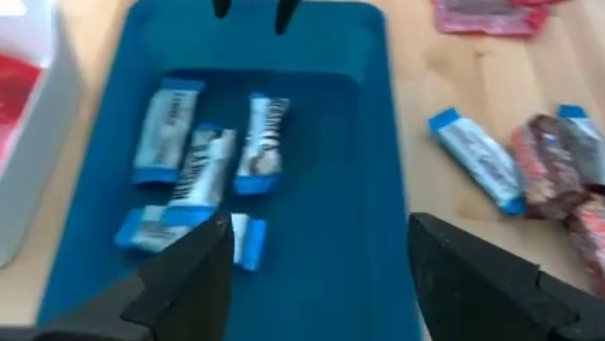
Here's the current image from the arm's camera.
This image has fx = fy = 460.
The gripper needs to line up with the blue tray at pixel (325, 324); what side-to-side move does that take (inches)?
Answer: Right: 0.7 inches
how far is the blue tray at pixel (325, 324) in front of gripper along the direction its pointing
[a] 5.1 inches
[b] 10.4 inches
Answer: [a]
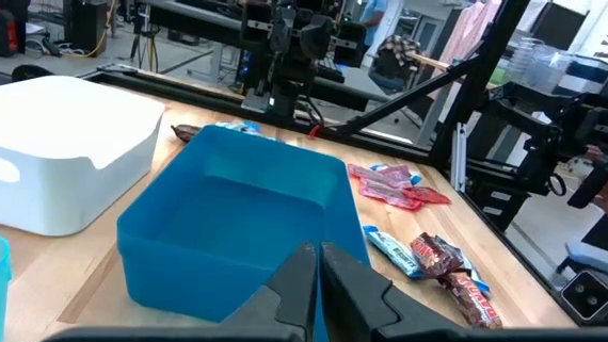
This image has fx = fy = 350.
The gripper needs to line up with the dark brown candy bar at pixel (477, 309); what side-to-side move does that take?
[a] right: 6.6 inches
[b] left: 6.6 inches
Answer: [a]
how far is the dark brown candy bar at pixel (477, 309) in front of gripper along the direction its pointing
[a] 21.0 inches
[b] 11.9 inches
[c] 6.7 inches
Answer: [c]
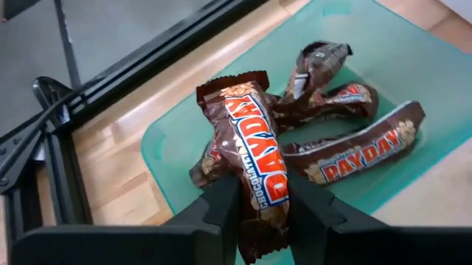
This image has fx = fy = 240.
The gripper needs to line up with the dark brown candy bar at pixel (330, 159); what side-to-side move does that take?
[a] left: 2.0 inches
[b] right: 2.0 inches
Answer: [b]
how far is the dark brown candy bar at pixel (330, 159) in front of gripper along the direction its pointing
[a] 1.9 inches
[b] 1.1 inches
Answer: [a]
